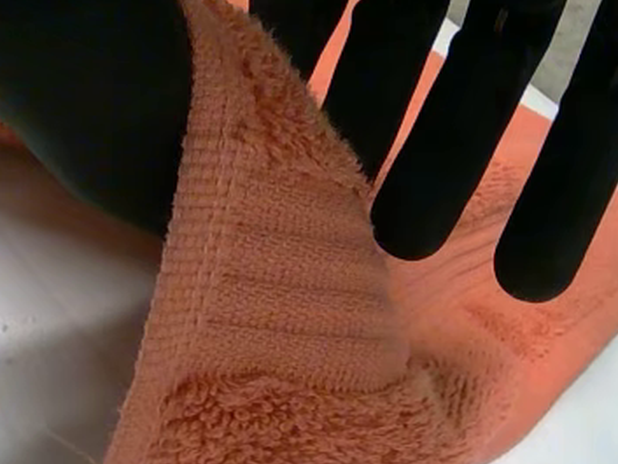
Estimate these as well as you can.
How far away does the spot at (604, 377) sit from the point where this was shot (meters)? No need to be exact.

0.25 meters.

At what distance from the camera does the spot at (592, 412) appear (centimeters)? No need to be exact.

22 centimeters.

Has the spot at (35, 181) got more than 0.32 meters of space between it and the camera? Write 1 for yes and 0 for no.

0

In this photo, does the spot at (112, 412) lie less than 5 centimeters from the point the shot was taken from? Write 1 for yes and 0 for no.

0

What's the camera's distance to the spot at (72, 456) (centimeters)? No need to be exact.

12 centimeters.

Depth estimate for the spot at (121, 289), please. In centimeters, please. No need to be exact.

16 centimeters.

